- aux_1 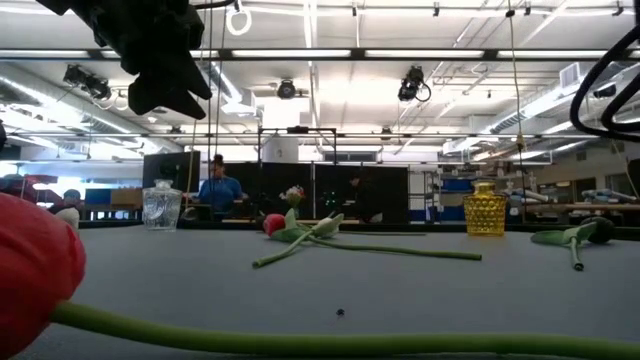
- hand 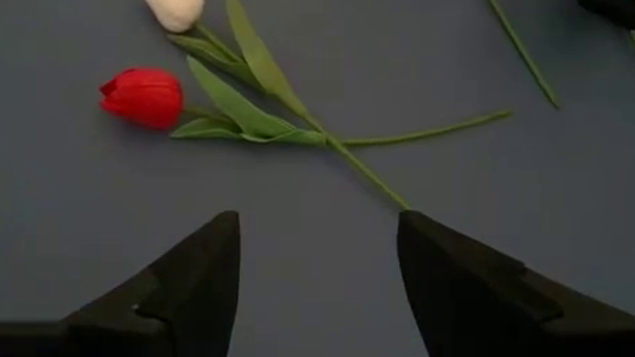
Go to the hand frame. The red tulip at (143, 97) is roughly 1.8 inches across.
